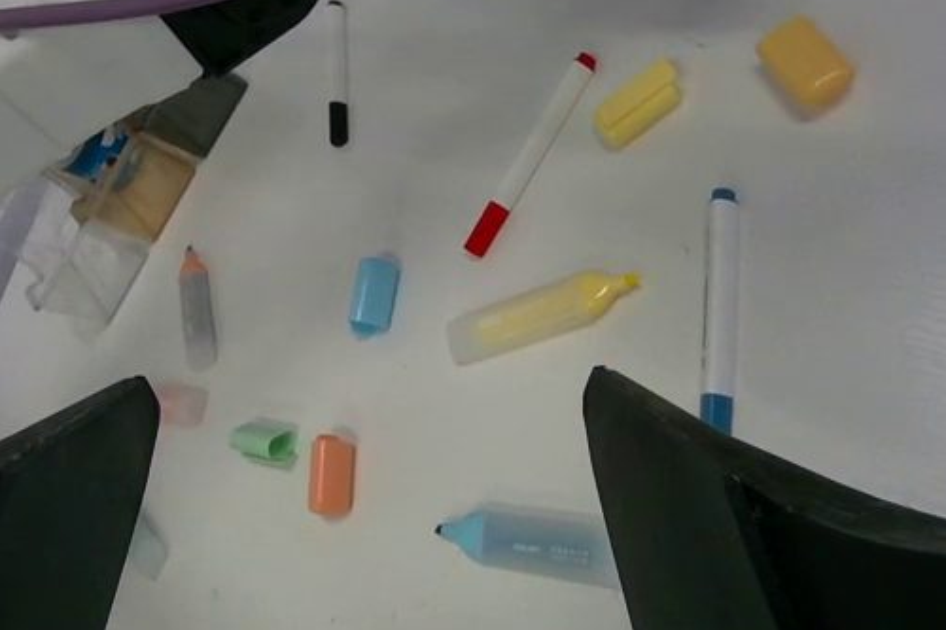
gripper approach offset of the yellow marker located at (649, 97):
0.22 m
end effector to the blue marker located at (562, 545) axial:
0.04 m
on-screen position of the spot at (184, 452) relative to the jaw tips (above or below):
Below
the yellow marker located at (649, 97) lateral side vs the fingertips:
Right
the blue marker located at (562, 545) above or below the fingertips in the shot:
Below
